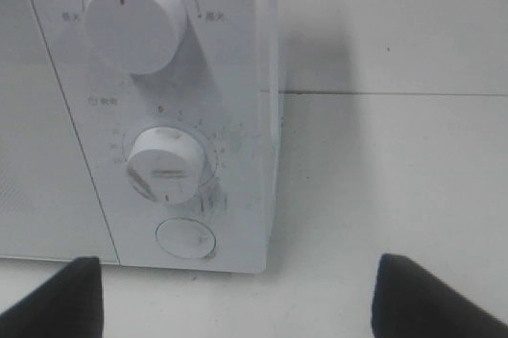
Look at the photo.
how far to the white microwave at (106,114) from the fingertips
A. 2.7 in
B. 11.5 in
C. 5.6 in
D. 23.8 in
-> C.
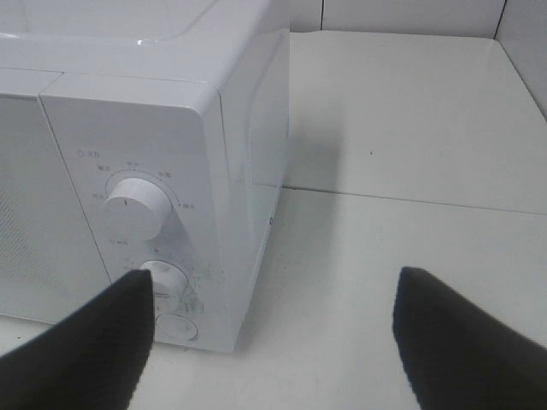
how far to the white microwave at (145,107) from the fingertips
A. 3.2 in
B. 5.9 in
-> B.
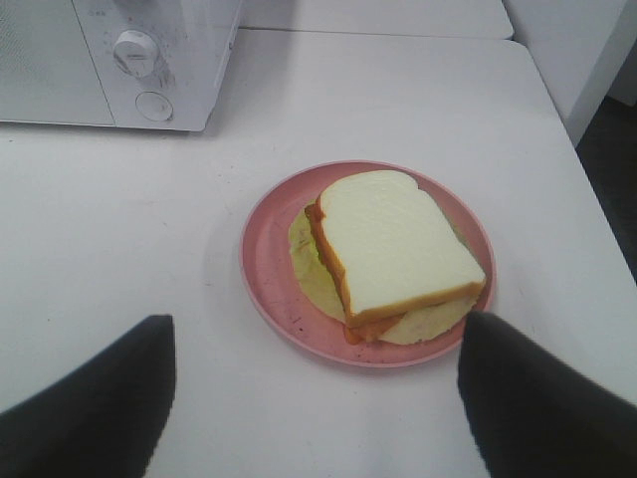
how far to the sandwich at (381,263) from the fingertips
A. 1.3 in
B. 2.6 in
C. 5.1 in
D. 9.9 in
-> D.
